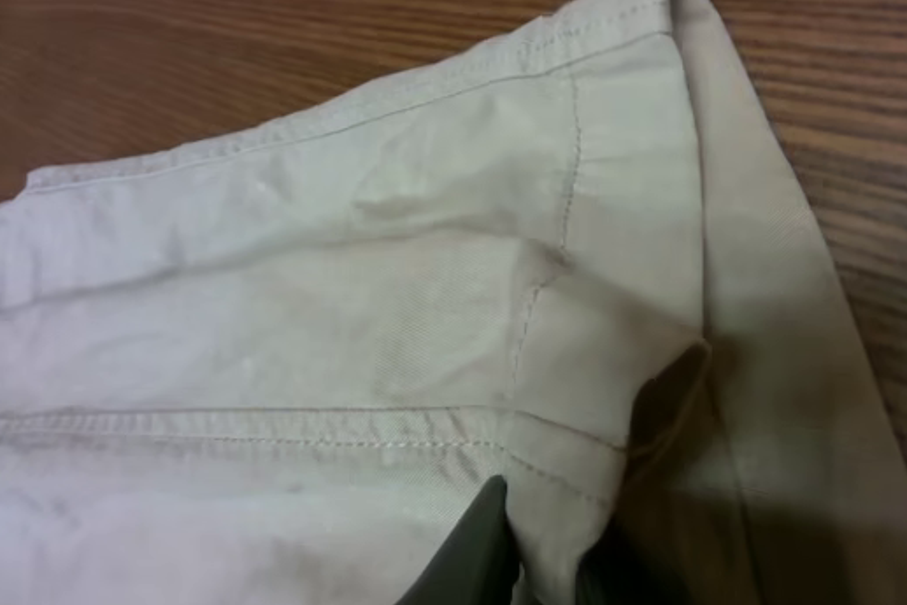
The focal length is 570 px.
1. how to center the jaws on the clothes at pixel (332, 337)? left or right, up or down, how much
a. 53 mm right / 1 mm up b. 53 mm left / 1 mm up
b.
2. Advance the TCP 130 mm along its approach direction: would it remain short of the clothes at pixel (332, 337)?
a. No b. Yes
a.
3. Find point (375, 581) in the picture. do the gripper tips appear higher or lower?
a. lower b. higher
b.
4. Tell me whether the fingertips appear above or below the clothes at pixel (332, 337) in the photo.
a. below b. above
a.
